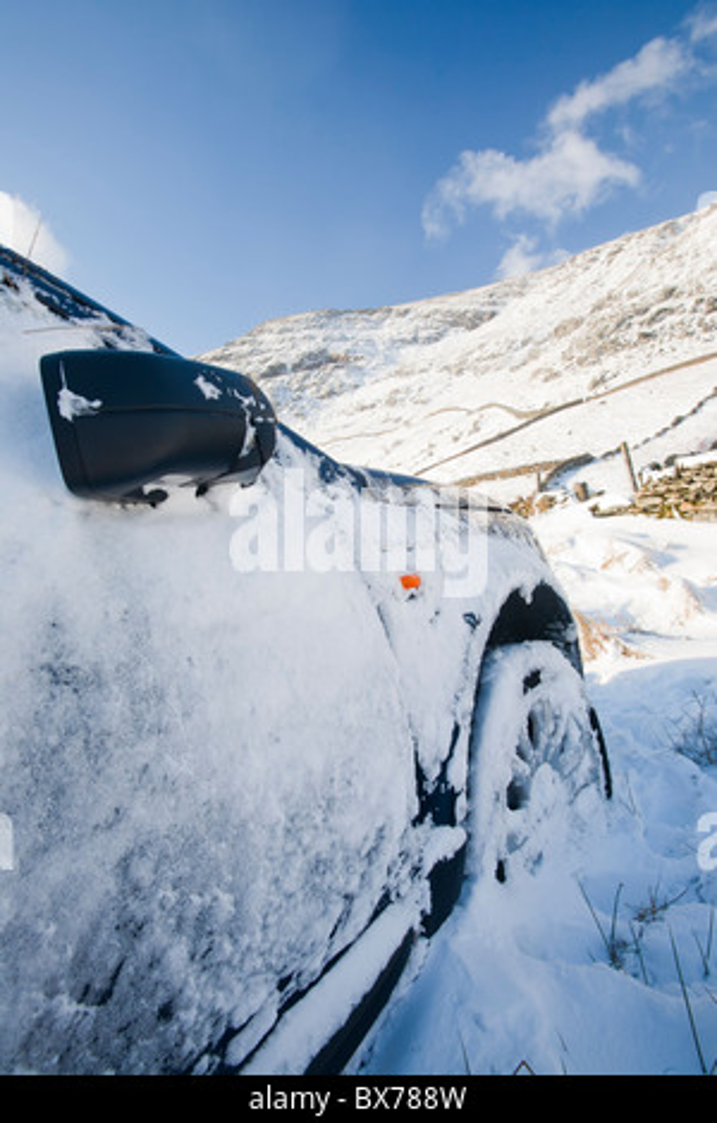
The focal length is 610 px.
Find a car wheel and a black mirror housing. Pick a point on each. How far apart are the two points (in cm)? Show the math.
Car wheel: pixel (531, 756), depth ≈ 134.9 cm
Black mirror housing: pixel (154, 424), depth ≈ 65.0 cm
Offset across the image ≈ 83.5 cm
Depth offset = 134.9 − 65.0 = 69.9 cm
Straight-line distance = √(offset across the image² + depth offset²) = √(83.5² + 69.9²) = 108.9 cm
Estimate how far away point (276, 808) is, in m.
0.728
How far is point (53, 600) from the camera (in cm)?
61.8
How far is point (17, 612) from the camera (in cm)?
59.3
